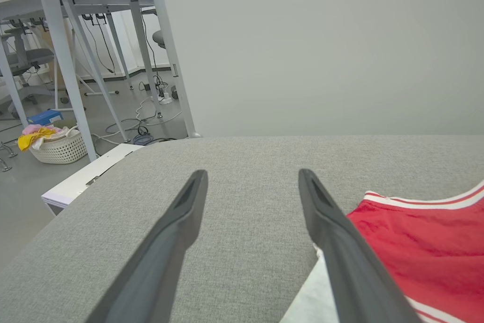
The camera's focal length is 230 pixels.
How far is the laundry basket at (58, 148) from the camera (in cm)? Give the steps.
Real size: about 12.8 cm
Opposite edges: (54, 140), (65, 163)
Apparent size = sqrt((65 - 54)^2 + (163 - 140)^2) = 25 px
Depth = focal length * real size / apparent size = 230 * 12.8 / 25 = 117.8 cm
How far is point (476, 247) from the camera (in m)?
0.181
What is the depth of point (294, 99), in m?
0.610
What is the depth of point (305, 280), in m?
0.187
